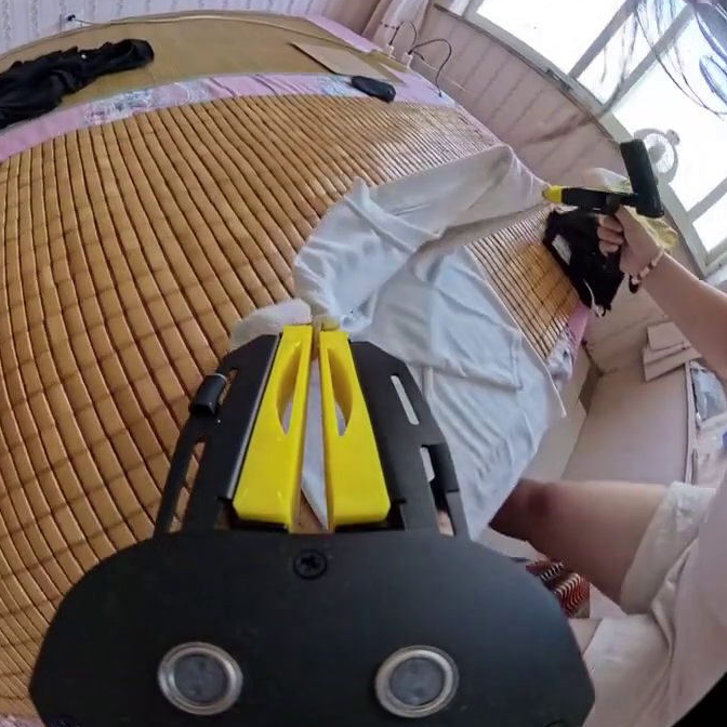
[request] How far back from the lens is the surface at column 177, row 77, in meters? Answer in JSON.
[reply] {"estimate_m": 0.478}
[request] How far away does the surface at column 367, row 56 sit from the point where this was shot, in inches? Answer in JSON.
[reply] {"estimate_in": 38.3}
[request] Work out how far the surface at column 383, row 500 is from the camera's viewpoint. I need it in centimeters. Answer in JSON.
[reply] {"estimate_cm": 6.8}
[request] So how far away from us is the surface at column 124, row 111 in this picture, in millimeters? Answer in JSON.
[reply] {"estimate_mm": 380}
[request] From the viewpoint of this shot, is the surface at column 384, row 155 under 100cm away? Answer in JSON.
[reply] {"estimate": true}
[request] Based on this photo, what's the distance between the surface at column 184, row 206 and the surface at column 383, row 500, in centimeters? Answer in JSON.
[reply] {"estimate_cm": 50.3}
